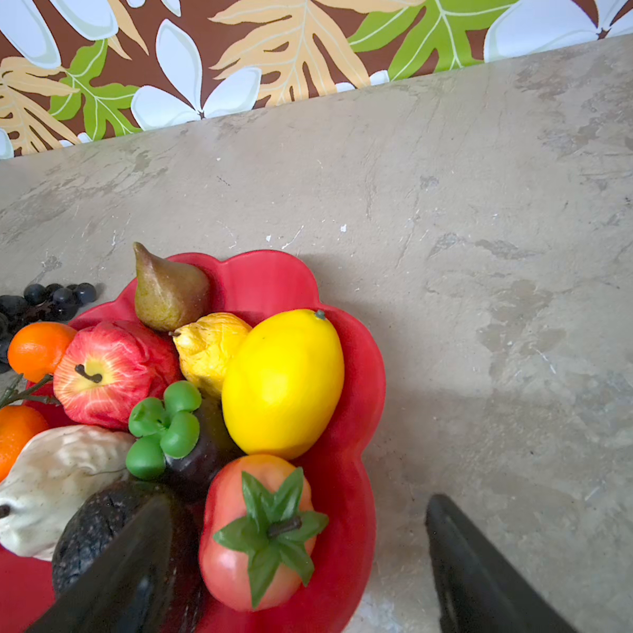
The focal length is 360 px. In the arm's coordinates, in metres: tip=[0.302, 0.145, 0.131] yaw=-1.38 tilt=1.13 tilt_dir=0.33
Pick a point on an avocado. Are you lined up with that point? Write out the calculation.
Avocado: pixel (102, 527)
Where the gripper would land if it went straight down: (340, 548)
Gap right in the image: about -0.094 m
Gap up in the image: about 0.007 m
Image right, in the arm's axes = (cos(yaw), sin(yaw)) = (cos(-1.38), sin(-1.38)) = (0.190, -0.982)
Image up, in the arm's axes = (-sin(yaw), cos(yaw)) = (0.982, 0.190)
Move = gap right * image right + gap up * image up = -0.094 * (0.190, -0.982) + 0.007 * (0.982, 0.190) = (-0.011, 0.094) m
Goal = tip + move = (0.302, 0.145) + (-0.011, 0.094) = (0.291, 0.239) m
Distance to move = sqrt((-0.011)^2 + 0.094^2) = 0.095 m
Lined up (within 0.02 m)? 0.095 >= 0.02, so no
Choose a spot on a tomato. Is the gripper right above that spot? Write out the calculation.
Tomato: pixel (227, 559)
Where the gripper would land if it went straight down: (340, 548)
Gap right in the image: about -0.044 m
Gap up in the image: about -0.004 m
Image right, in the arm's axes = (cos(yaw), sin(yaw)) = (cos(-1.38), sin(-1.38)) = (0.190, -0.982)
Image up, in the arm's axes = (-sin(yaw), cos(yaw)) = (0.982, 0.190)
Move = gap right * image right + gap up * image up = -0.044 * (0.190, -0.982) + (-0.004) * (0.982, 0.190) = (-0.012, 0.042) m
Goal = tip + move = (0.302, 0.145) + (-0.012, 0.042) = (0.290, 0.187) m
Distance to move = sqrt((-0.012)^2 + 0.042^2) = 0.044 m
Lined up (within 0.02 m)? 0.044 >= 0.02, so no
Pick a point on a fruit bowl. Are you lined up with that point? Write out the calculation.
Fruit bowl: pixel (284, 274)
Where the gripper would land if it went straight down: (340, 548)
Gap right in the image: about -0.027 m
Gap up in the image: about 0.153 m
Image right, in the arm's axes = (cos(yaw), sin(yaw)) = (cos(-1.38), sin(-1.38)) = (0.190, -0.982)
Image up, in the arm's axes = (-sin(yaw), cos(yaw)) = (0.982, 0.190)
Move = gap right * image right + gap up * image up = -0.027 * (0.190, -0.982) + 0.153 * (0.982, 0.190) = (0.145, 0.056) m
Goal = tip + move = (0.302, 0.145) + (0.145, 0.056) = (0.447, 0.201) m
Distance to move = sqrt(0.145^2 + 0.056^2) = 0.155 m
Lined up (within 0.02 m)? 0.155 >= 0.02, so no
